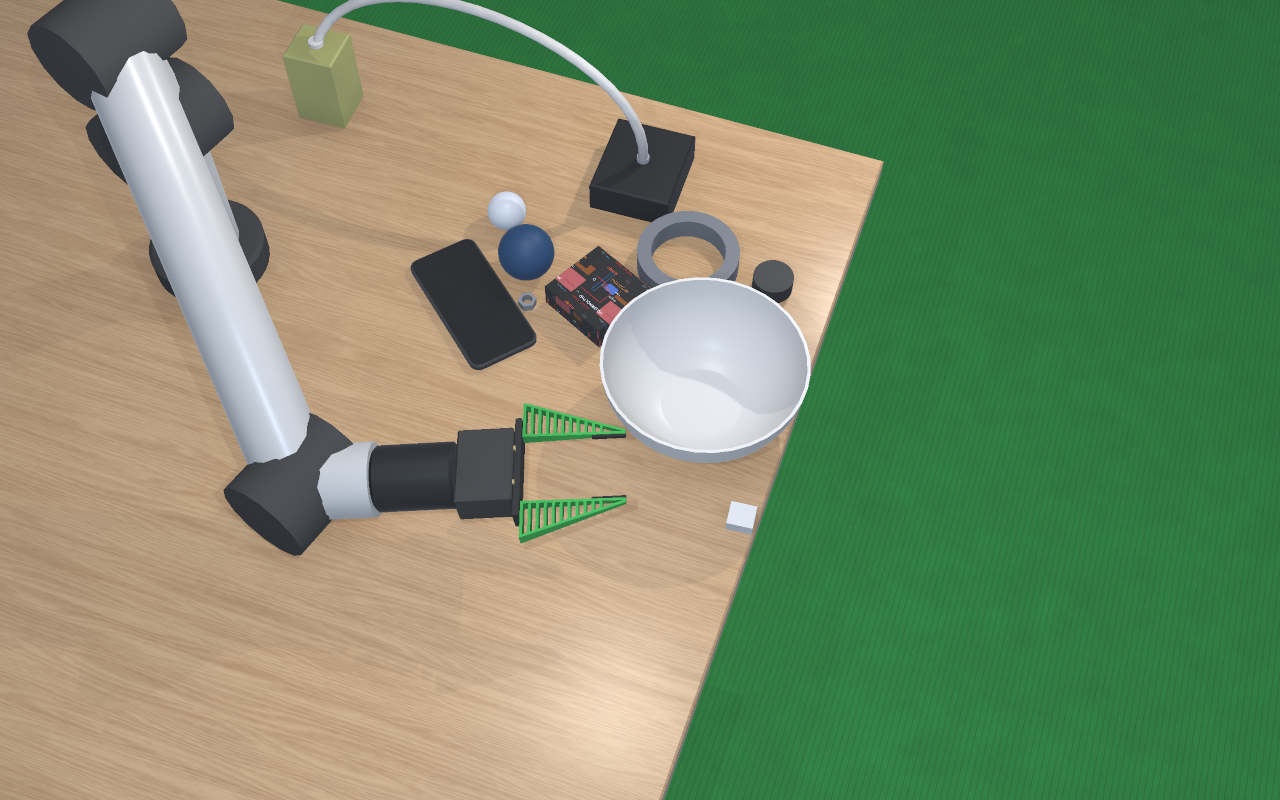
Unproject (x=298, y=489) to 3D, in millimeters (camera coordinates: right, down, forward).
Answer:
(-292, 76, 1214)

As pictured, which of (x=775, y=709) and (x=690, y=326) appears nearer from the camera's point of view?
(x=690, y=326)

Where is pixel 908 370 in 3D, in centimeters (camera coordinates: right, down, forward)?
(46.7, -5.1, 247.1)

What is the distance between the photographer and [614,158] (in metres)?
1.487

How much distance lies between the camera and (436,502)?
1231mm

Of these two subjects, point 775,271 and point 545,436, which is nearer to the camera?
point 545,436

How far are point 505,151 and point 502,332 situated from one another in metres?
0.245

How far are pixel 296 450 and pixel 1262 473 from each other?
175.6 centimetres

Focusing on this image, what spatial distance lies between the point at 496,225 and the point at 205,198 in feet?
1.104

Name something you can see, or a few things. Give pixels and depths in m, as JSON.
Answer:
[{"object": "phone", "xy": [473, 304], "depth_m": 1.421}, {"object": "box", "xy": [593, 293], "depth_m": 1.405}]

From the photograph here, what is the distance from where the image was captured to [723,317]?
138.1 cm

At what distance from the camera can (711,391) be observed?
137.4cm

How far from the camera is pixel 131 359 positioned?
139.2cm

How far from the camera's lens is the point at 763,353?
1.371 m

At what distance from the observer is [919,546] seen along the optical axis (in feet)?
7.511

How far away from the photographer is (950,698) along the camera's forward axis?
2.153 meters

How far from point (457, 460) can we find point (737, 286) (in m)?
0.320

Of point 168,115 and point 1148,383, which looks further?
point 1148,383
